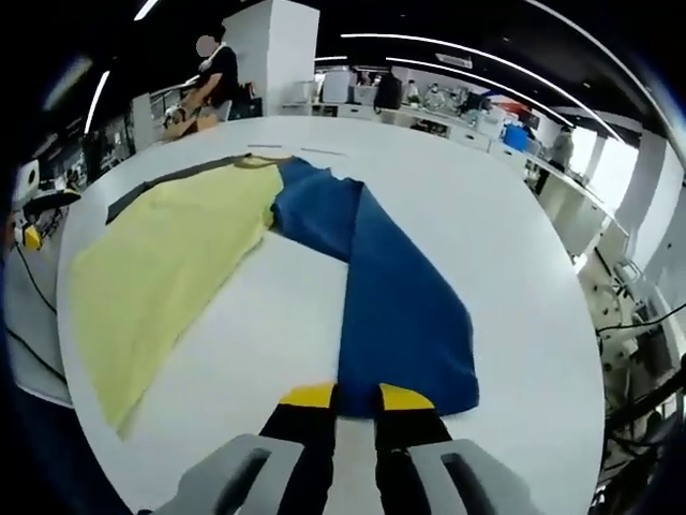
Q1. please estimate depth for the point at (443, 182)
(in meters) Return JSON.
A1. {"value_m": 0.350}

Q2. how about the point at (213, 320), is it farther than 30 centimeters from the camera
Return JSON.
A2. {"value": false}

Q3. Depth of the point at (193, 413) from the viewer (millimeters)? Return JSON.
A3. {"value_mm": 93}

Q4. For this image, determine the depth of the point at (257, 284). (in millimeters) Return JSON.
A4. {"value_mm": 165}

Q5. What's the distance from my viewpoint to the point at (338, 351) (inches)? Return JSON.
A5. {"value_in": 5.3}

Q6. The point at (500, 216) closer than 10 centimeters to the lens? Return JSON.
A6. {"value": false}

